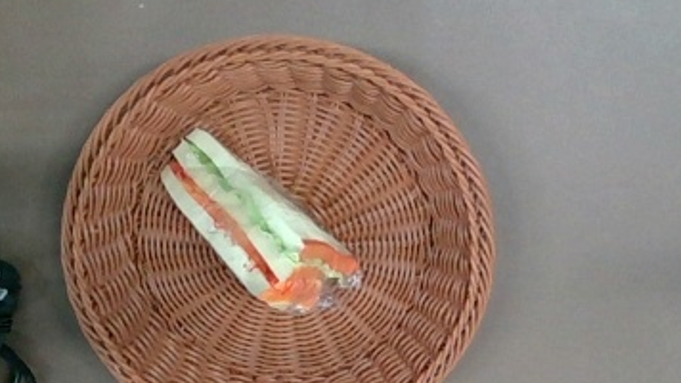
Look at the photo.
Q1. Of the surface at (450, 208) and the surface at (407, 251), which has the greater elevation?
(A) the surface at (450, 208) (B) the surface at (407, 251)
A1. A

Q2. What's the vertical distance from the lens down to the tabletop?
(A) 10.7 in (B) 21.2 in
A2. B

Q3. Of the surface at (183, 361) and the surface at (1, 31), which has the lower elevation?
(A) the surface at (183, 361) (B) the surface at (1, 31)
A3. B

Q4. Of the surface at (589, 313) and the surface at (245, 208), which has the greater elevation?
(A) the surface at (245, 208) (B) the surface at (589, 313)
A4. A

